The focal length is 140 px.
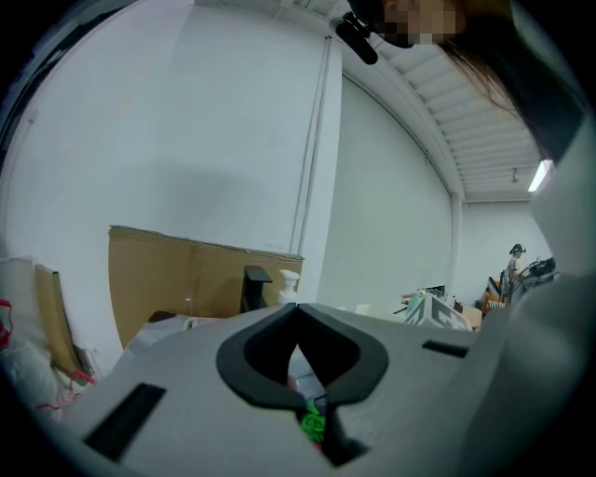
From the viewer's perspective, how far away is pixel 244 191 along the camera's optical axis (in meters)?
0.404

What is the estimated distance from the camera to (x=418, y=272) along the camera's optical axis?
4.358ft

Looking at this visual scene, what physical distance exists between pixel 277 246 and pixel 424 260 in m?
1.908

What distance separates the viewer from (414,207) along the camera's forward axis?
4.008 ft

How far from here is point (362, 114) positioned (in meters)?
0.891

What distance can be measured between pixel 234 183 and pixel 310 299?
0.466m

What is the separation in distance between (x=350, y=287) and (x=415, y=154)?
183.3 cm

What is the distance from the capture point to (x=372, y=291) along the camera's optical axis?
0.948 meters

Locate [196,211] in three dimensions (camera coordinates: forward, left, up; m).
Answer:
(0.348, 0.286, 0.071)

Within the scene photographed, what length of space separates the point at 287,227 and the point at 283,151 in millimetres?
274

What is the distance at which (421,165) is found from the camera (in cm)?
136.0

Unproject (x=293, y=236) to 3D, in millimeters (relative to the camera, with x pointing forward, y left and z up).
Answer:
(467, 12, 0)

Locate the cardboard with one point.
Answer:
[158,280]

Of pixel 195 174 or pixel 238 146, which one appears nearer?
pixel 195 174

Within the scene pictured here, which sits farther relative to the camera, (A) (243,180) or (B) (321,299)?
(B) (321,299)

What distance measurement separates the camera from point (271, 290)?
0.405 meters

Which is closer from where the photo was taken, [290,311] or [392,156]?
[290,311]

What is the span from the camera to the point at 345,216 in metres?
0.802
